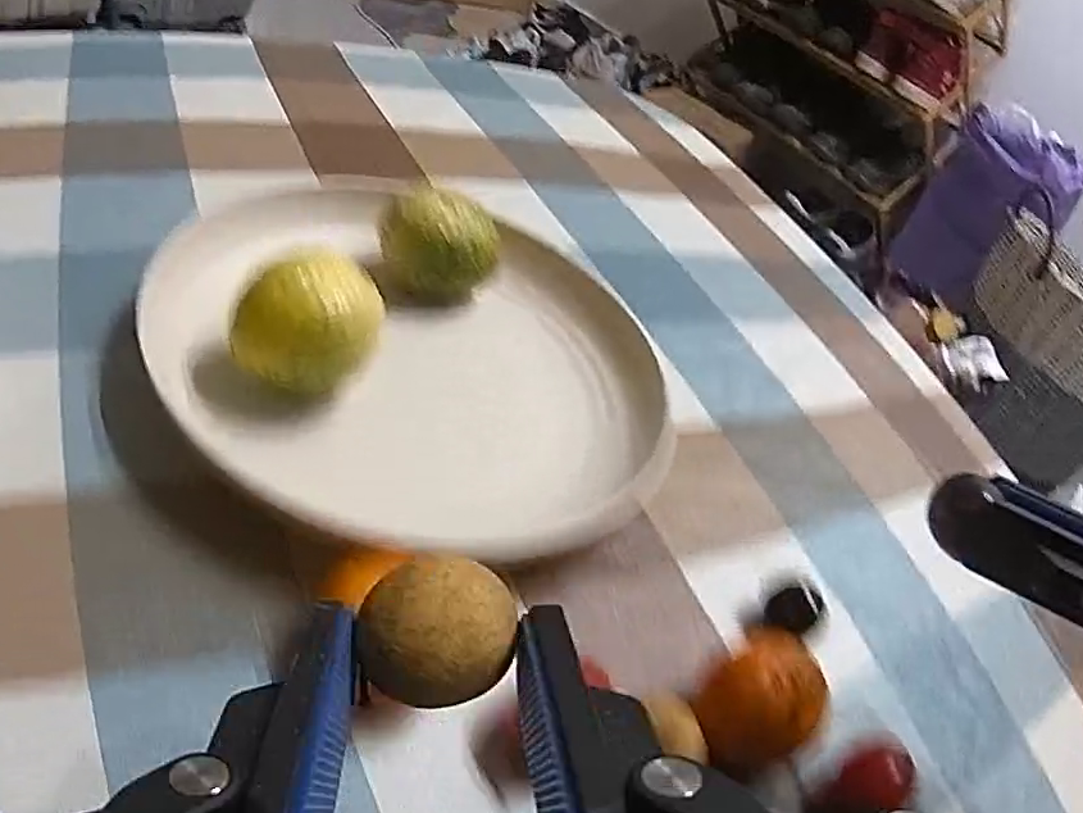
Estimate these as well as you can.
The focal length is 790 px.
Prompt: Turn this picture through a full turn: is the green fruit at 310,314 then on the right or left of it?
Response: left

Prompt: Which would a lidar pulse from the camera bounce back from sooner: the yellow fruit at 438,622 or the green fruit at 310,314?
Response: the yellow fruit

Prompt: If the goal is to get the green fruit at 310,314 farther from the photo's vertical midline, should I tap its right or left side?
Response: right

